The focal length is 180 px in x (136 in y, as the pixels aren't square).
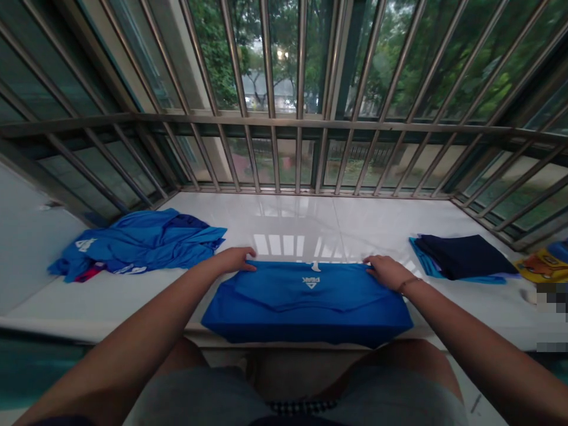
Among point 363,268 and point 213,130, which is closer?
point 363,268

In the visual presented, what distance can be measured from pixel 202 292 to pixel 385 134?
99.2cm

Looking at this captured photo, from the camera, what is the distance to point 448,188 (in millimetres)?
864

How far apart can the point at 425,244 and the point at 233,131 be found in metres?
0.895

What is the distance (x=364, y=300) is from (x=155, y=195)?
999 mm

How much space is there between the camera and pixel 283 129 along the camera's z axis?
720mm

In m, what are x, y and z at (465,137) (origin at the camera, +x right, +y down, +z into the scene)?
(0.719, -0.395, 0.626)

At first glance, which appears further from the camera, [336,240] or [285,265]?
[336,240]

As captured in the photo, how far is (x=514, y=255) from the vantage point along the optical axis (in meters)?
0.555

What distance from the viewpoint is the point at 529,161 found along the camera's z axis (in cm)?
54.0

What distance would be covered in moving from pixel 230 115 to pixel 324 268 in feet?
2.505

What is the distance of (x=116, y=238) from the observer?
578 mm

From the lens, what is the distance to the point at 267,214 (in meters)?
1.109

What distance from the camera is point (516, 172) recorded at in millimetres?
578

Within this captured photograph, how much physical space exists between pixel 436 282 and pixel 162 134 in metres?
1.248

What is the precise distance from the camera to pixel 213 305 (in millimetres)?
494

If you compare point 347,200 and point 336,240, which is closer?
point 347,200

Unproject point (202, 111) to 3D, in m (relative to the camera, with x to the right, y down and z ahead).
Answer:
(-0.294, -0.500, 0.700)

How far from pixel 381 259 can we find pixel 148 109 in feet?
3.377

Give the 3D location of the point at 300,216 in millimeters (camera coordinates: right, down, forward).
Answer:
(111, 27, 1135)

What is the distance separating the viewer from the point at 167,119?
69.1 cm
